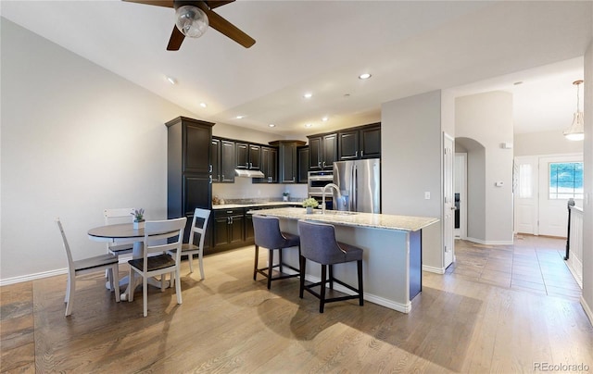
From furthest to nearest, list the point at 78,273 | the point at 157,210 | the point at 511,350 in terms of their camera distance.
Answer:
the point at 157,210
the point at 78,273
the point at 511,350

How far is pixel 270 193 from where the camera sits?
674 centimetres

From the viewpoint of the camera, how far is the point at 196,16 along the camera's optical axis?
1906 millimetres

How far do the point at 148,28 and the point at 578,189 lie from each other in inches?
363

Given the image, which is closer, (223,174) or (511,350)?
(511,350)

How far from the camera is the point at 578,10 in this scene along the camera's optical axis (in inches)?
80.7

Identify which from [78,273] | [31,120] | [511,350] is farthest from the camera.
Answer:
[31,120]

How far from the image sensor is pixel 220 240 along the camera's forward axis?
492 centimetres

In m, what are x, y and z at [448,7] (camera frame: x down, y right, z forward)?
(-1.47, 1.25, 2.07)

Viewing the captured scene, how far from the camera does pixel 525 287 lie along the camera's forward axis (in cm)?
318

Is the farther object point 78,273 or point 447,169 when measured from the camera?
point 447,169

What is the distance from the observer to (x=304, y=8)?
2408mm

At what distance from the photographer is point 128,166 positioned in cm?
439

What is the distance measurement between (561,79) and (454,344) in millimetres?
4588

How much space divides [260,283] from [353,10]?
325 cm

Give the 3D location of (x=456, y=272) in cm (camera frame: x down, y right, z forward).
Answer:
(127, 237, 375)

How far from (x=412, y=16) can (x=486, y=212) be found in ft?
16.1

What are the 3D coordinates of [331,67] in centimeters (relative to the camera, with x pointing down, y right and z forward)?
(-144, 42, 303)

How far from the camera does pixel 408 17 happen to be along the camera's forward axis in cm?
222

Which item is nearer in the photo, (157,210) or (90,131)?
(90,131)

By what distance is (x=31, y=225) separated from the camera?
3562mm

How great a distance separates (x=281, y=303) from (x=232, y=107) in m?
3.40

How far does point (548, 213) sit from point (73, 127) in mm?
10130
